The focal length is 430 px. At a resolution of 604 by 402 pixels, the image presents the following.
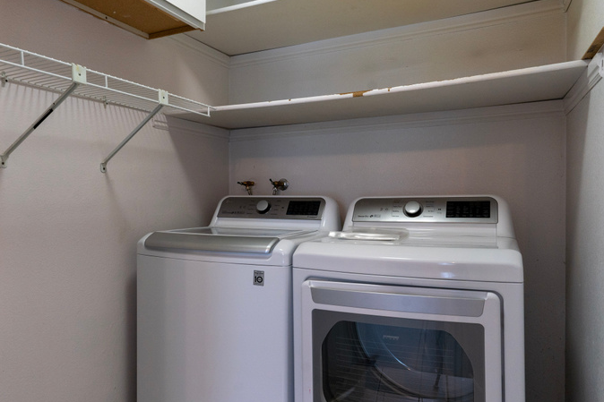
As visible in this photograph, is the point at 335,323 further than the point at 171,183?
No

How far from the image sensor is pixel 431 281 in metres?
1.30

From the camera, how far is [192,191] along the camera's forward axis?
2.18 meters

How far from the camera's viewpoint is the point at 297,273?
4.80 feet

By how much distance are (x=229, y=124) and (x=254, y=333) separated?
1.21 metres

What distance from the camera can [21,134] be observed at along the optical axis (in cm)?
133

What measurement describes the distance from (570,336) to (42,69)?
7.30 feet

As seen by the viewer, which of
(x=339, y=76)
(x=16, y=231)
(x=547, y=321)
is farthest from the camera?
(x=339, y=76)

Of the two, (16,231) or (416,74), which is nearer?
(16,231)

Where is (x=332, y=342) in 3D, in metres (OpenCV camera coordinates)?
(0.10, 0.47, 1.43)

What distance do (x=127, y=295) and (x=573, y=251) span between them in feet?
5.83

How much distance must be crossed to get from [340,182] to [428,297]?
106 cm

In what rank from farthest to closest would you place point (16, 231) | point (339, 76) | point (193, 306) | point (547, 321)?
1. point (339, 76)
2. point (547, 321)
3. point (193, 306)
4. point (16, 231)

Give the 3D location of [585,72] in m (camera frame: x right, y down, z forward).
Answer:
(0.89, -0.41, 1.45)

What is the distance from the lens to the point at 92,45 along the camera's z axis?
5.20 ft

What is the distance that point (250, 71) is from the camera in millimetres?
2478

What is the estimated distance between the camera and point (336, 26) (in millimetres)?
2093

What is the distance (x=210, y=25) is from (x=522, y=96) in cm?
141

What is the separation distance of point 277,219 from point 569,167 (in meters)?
1.22

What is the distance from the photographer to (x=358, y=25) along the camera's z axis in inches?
82.5

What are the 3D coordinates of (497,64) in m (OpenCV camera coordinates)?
(0.85, -0.61, 1.99)

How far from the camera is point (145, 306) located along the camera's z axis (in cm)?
166
